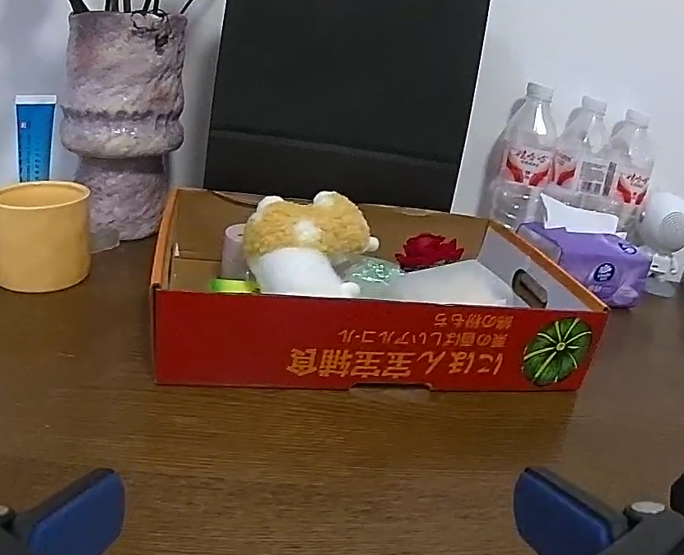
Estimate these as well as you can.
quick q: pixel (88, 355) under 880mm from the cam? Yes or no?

yes

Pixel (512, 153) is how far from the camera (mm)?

702

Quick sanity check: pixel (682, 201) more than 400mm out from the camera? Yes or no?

yes

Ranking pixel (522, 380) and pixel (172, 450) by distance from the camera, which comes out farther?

pixel (522, 380)

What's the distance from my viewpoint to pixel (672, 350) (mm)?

579

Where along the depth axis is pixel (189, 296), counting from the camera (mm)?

363

